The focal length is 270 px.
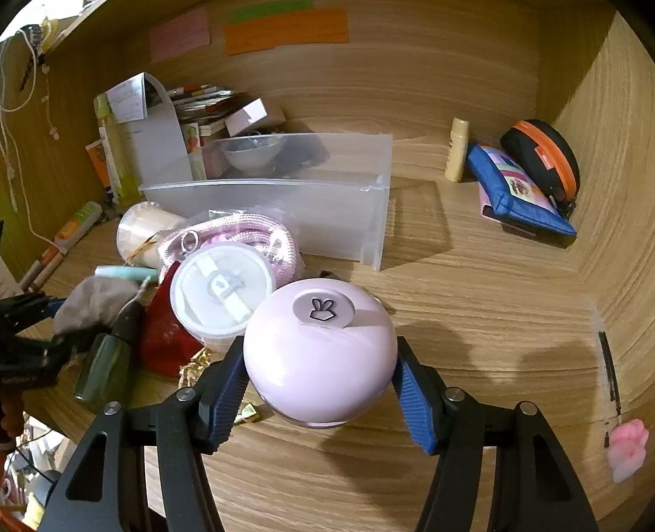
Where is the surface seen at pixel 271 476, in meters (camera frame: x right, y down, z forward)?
(-0.029, 0.112, 0.107)

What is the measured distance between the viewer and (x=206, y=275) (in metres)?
0.15

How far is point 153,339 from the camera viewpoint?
0.15 m

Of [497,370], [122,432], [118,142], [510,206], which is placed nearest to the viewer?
[122,432]

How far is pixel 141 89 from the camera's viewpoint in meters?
0.23

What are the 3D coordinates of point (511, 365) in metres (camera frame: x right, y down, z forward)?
(0.134, 0.070, 0.149)

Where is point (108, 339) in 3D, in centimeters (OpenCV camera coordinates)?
(-14.9, 4.9, 13.1)

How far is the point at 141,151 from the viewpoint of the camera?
0.35 m

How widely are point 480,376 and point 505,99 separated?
0.41m

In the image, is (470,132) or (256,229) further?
(470,132)

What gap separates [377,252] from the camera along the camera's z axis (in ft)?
0.72

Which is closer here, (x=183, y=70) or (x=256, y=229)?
(x=256, y=229)

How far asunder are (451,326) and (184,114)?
431mm

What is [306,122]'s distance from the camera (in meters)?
0.41

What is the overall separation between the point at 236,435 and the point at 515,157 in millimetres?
427

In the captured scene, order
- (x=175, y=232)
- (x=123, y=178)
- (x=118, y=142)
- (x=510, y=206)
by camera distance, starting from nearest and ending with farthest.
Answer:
1. (x=175, y=232)
2. (x=510, y=206)
3. (x=118, y=142)
4. (x=123, y=178)

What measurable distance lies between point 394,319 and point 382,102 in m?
0.34

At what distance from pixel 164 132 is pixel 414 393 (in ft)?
1.47

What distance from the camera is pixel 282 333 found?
0.295 ft

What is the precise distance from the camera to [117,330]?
5.59 inches

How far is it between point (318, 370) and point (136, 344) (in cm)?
14.9

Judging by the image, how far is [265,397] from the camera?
8.6 cm

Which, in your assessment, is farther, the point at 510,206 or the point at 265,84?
the point at 265,84
